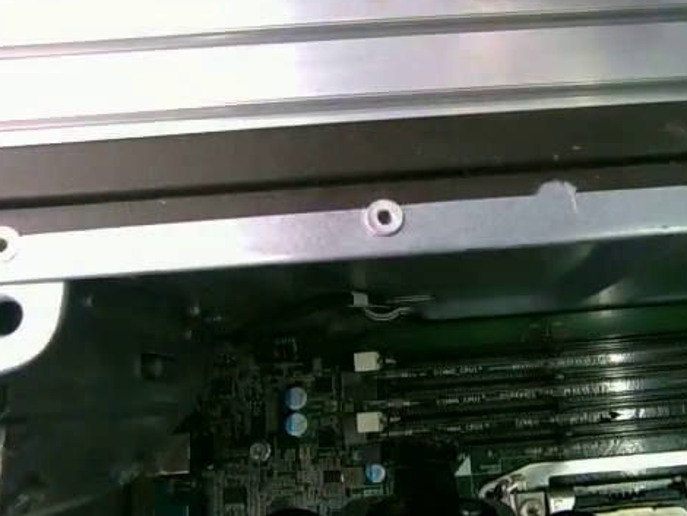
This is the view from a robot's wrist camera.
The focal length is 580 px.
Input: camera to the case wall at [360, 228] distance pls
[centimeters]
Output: Depth: 7.6 cm.
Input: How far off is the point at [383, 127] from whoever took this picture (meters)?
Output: It's roughly 0.079 m from the lens.
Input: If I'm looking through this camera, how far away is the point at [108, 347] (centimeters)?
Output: Somewhere near 11.9 cm.
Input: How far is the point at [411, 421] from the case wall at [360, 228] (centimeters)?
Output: It's about 15.1 cm.
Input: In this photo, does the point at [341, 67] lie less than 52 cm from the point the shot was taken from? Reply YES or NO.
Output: YES
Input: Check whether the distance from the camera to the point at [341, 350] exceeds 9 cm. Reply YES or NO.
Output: YES
